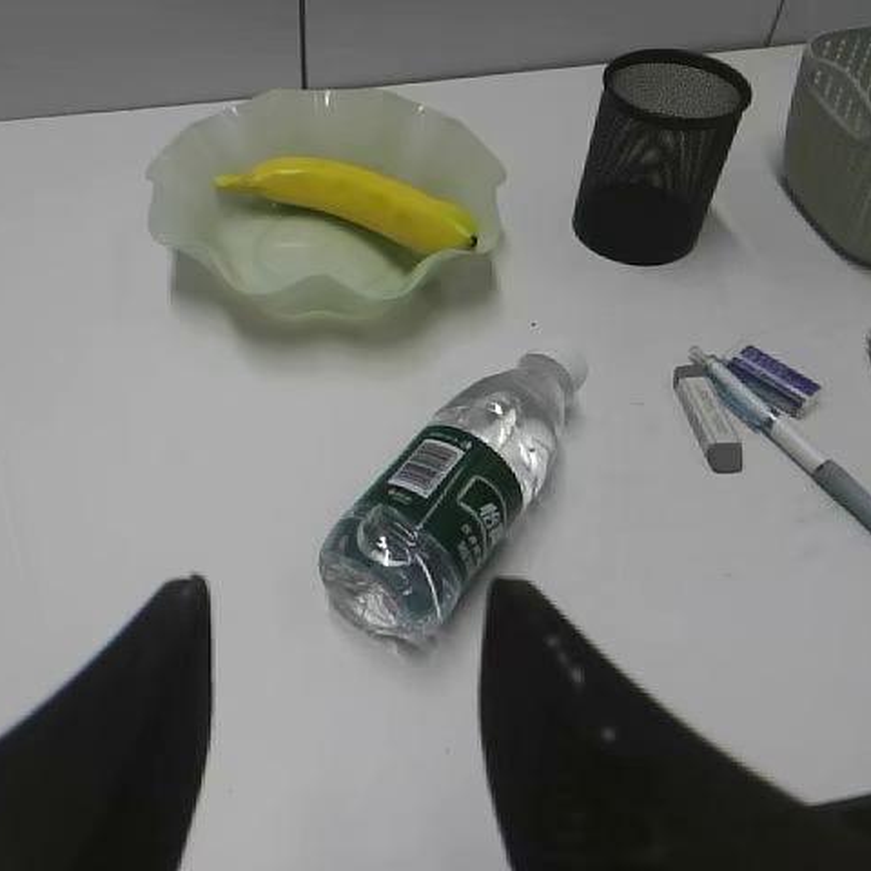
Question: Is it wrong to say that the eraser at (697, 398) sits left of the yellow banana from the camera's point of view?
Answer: yes

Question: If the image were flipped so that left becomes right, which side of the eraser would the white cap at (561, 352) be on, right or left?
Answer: right

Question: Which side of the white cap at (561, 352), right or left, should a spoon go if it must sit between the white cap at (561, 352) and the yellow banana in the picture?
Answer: left

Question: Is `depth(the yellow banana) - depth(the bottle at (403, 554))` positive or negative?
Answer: positive

